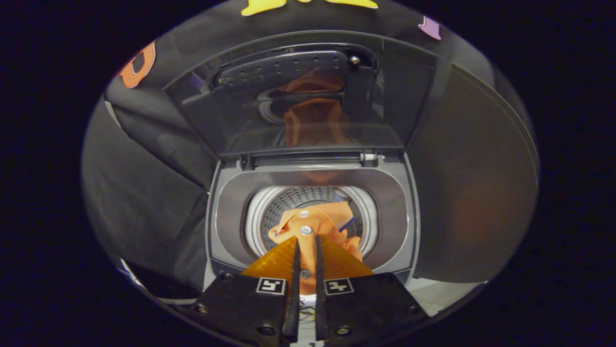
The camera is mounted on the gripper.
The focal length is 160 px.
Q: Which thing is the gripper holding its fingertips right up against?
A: The orange cloth.
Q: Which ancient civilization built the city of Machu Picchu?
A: The Inca.
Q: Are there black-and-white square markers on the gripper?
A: Yes, two of them.
Q: need distance the lid at <308, 96> to the washing machine at <221, 217>
Answer in cm.
A: 25.3
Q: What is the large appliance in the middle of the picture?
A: It is a top-loading washing machine with its top open.
